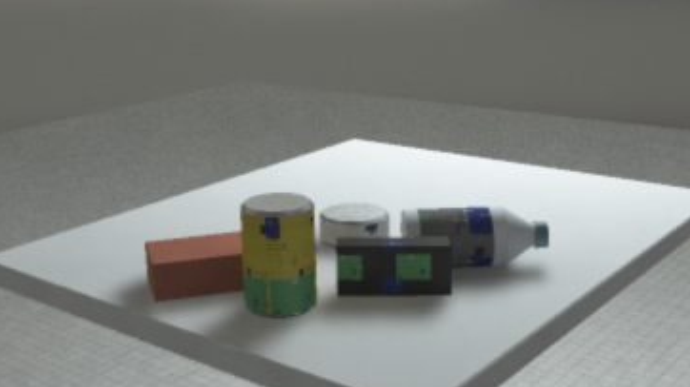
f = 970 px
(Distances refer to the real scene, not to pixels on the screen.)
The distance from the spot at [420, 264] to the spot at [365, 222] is 156 millimetres.
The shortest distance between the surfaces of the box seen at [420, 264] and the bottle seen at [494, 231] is 22 millimetres.
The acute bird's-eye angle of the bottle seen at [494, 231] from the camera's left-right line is 3°.
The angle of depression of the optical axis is 16°.
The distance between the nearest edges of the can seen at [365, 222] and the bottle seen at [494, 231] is 42 millimetres.
